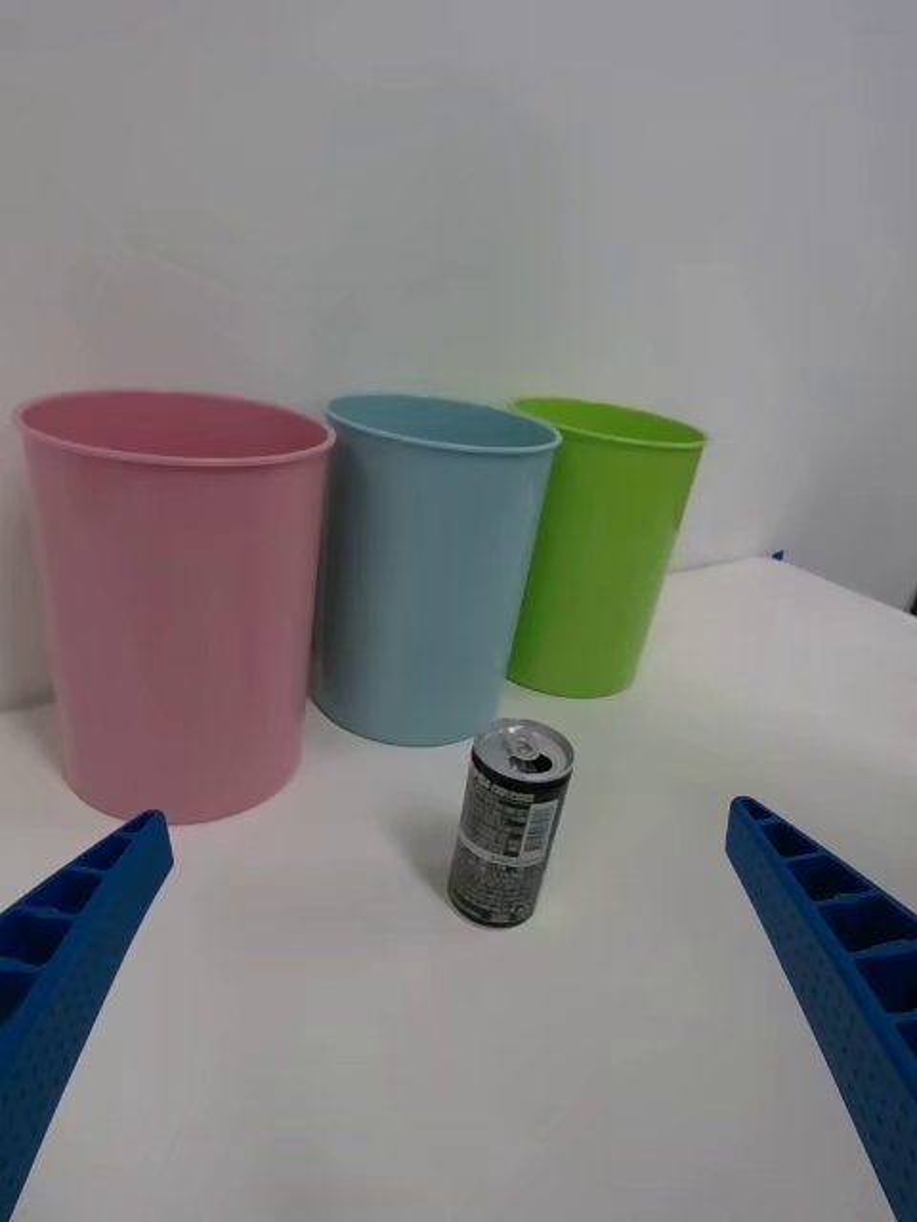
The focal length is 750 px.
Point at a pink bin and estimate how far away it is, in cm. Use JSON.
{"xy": [180, 575], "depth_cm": 37.4}
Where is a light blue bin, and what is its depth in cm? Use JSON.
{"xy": [428, 537], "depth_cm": 47.6}
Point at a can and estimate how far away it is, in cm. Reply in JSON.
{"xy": [516, 787], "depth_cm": 36.4}
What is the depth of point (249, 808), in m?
0.47
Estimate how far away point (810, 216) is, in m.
0.80
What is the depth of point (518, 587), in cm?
53.7
